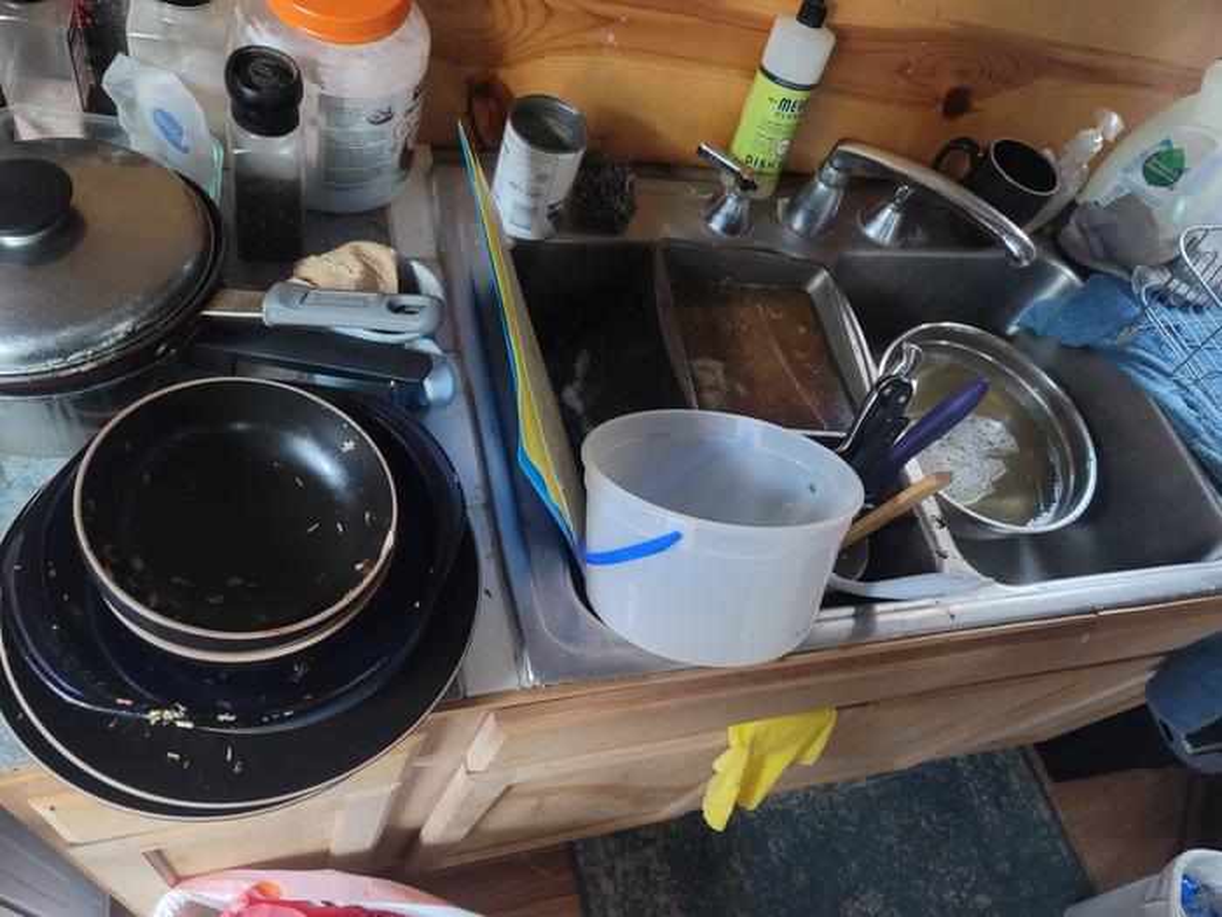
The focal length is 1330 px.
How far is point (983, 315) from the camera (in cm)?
136.1
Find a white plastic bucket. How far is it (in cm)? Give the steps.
Pixel: (711, 533)
Opposite edges: (589, 509), (833, 558)
Size in pixels = √((833 - 589)² + (558 - 509)²) = 249 px
Actual size ≈ 16.6 cm
Distance = focal length × actual size / size in pixels = 1330 × 16.6 / 249 = 88.7 cm
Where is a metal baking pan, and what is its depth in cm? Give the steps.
Pixel: (762, 336)
Opposite edges: (655, 266), (861, 402)
Size in pixels = √((861 - 655)² + (402 - 266)²) = 247 px
Actual size ≈ 22.1 cm
Distance = focal length × actual size / size in pixels = 1330 × 22.1 / 247 = 119.0 cm
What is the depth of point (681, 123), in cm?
122.5
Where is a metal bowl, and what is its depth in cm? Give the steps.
Pixel: (1023, 428)
Opposite edges: (943, 322), (1060, 528)
Size in pixels = √((1060 - 943)² + (528 - 322)²) = 237 px
Actual size ≈ 22.8 cm
Distance = focal length × actual size / size in pixels = 1330 × 22.8 / 237 = 127.9 cm
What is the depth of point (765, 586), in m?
0.861
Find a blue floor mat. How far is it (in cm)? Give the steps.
Pixel: (854, 849)
Opposite edges: (576, 870), (1064, 834)
Size in pixels = √((1064 - 576)² + (870 - 834)²) = 489 px
Actual size ≈ 61.4 cm
Distance = focal length × actual size / size in pixels = 1330 × 61.4 / 489 = 167.0 cm
